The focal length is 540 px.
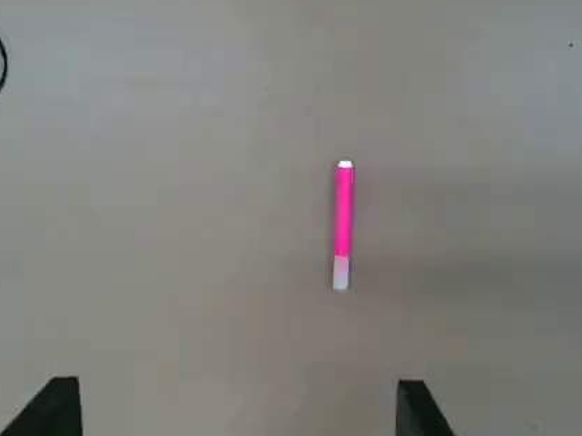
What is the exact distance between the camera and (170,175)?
21.62 inches

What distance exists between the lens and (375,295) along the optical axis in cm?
57.1

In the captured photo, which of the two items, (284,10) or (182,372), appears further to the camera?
(182,372)

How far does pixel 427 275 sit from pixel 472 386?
0.447 feet

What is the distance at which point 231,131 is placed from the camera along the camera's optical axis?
542 mm

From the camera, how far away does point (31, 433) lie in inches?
4.38

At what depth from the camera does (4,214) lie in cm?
55.5

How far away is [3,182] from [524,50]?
1.782 ft

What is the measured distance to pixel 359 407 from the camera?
593mm

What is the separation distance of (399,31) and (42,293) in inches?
18.08

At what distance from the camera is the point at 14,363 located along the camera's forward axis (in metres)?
0.584

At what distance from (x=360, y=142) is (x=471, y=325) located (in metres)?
0.228

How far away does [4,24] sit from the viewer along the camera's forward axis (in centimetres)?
52.3

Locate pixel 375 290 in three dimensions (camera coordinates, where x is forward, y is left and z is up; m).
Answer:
(0.570, -0.088, -0.076)

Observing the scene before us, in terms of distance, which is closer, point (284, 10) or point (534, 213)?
point (284, 10)

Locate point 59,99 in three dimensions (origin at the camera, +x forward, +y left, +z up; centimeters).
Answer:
(53.6, 23.6, 12.1)

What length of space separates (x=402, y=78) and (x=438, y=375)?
1.037ft

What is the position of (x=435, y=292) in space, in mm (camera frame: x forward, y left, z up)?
(571, -151, -78)

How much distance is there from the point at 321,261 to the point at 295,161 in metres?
0.108

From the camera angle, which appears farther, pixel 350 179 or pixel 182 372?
pixel 182 372

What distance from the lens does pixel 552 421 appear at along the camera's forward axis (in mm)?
598
